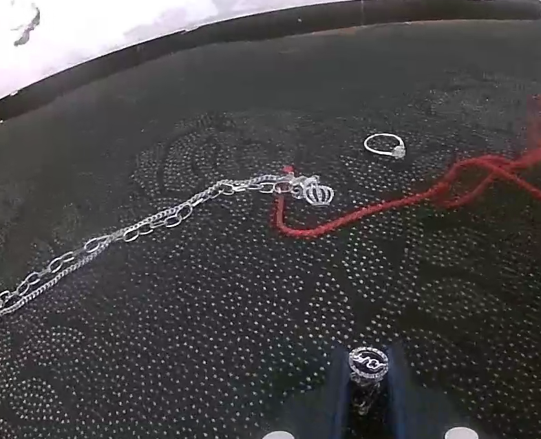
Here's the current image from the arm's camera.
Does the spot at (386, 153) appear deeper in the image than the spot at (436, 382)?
Yes.
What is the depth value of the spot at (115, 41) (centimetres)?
131.9 centimetres.
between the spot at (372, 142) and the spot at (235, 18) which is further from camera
The spot at (235, 18).
